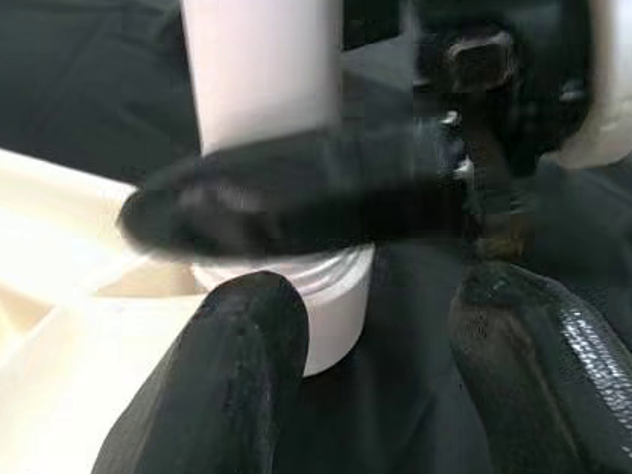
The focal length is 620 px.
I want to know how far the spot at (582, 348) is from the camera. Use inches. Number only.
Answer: 2.6
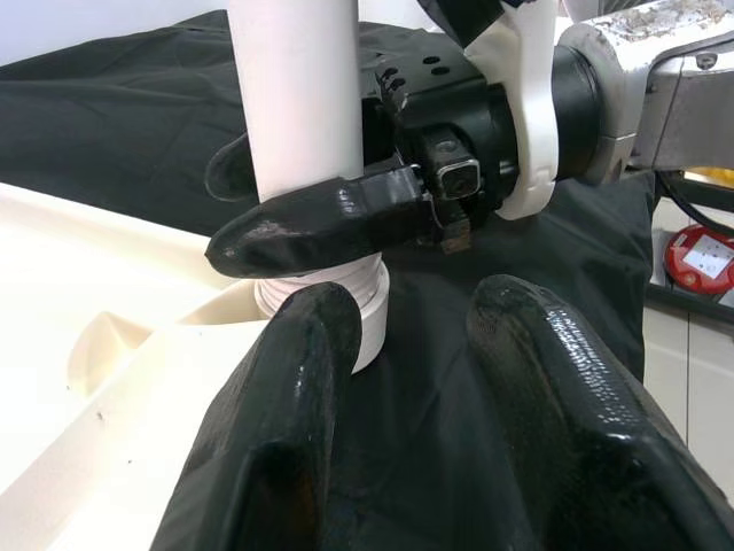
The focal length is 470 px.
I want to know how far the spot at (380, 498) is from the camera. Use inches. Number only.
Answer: 6.8
